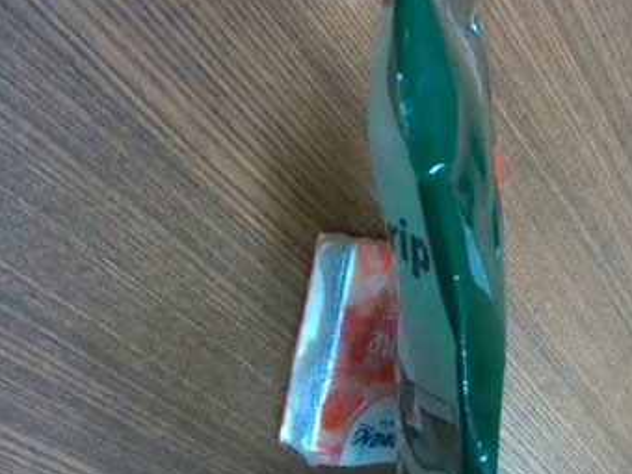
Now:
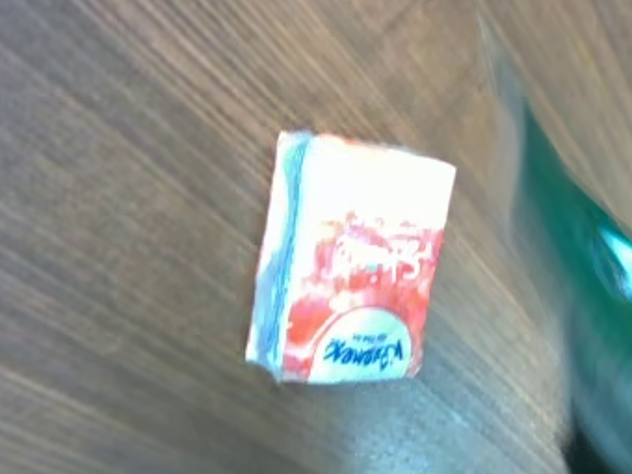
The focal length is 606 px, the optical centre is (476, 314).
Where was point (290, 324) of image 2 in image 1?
[325, 412]
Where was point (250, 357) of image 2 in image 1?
[283, 439]
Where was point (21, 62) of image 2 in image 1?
[99, 182]
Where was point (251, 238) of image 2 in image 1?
[290, 330]
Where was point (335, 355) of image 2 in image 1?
[364, 440]
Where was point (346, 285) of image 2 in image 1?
[376, 376]
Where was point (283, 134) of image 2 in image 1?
[322, 236]
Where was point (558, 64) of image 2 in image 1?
[570, 159]
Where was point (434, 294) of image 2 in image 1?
hidden
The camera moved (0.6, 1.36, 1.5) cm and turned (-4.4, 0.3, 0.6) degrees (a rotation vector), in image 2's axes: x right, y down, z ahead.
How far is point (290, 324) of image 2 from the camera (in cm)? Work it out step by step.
In image 1: (325, 412)
Lens distortion: small
With the camera's turn undone = (325, 412) rotated by (4.4, -0.3, -0.6) degrees = (324, 366)
Shift in y = 366 - 324 = 42 px
Pixels from centre = 366 - 314 = 52 px
Depth = (focal length * move down - pixels from centre * move ahead) / shift = (606 * 1.36 - 52 * 1.5) / 42 = (824.16 - 78) / 42 = 746.16 / 42 = 17.8 cm
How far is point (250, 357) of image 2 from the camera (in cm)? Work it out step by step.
In image 1: (283, 439)
Lens distortion: small
With the camera's turn undone = (283, 439) rotated by (4.4, -0.3, -0.6) degrees = (283, 393)
Shift in y = 393 - 357 = 36 px
Pixels from centre = 393 - 314 = 79 px
Depth = (focal length * move down - pixels from centre * move ahead) / shift = (606 * 1.36 - 79 * 1.5) / 36 = (824.16 - 118.5) / 36 = 705.66 / 36 = 19.6 cm
